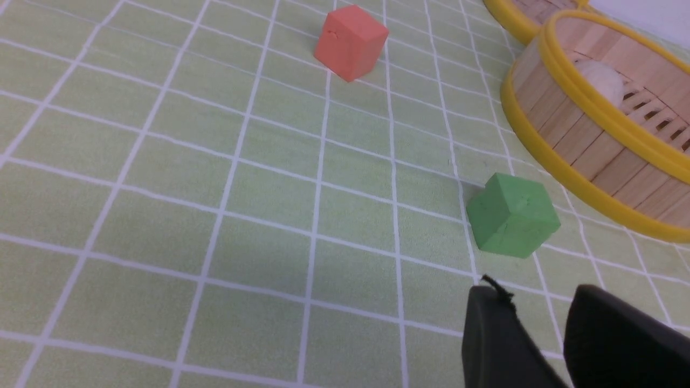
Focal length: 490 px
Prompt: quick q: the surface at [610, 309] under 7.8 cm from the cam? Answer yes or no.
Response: no

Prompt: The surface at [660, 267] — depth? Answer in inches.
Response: 13.8 in

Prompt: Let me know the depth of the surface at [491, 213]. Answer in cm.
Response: 28.6 cm

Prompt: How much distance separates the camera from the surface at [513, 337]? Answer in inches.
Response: 3.5 in

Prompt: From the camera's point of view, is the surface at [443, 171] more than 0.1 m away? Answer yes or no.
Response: yes

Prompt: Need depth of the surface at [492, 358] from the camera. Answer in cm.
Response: 8.1 cm

